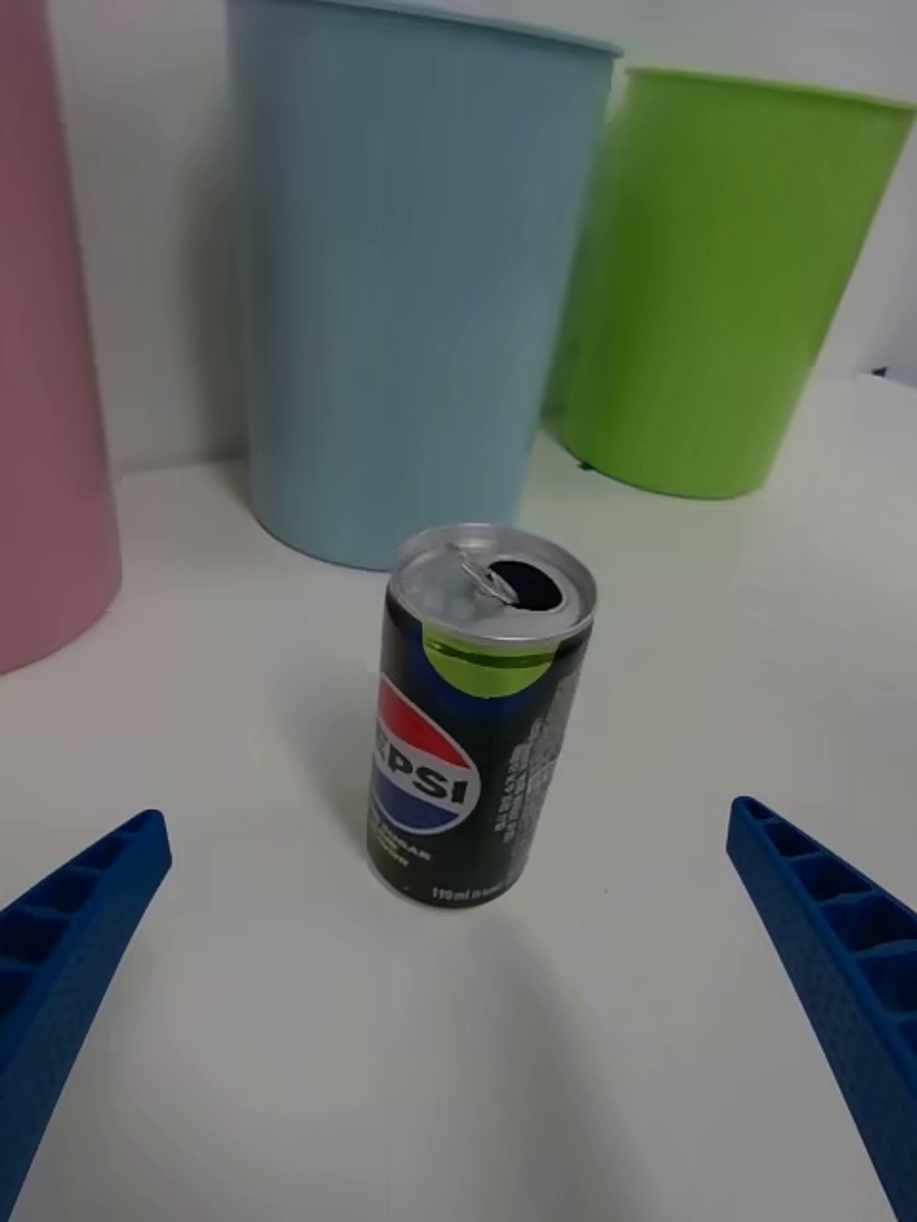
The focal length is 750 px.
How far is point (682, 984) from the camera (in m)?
0.208
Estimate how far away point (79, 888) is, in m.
0.129
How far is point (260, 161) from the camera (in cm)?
28.9
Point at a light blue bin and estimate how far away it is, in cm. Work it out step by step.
Pixel: (409, 231)
Edges: (325, 558), (426, 11)
Apparent span = sqrt((426 - 325)**2 + (558 - 11)**2) = 556 px
Actual span ~ 21.9 cm
Distance from the camera = focal length * actual span / apparent span = 750 * 21.9 / 556 = 29.5 cm
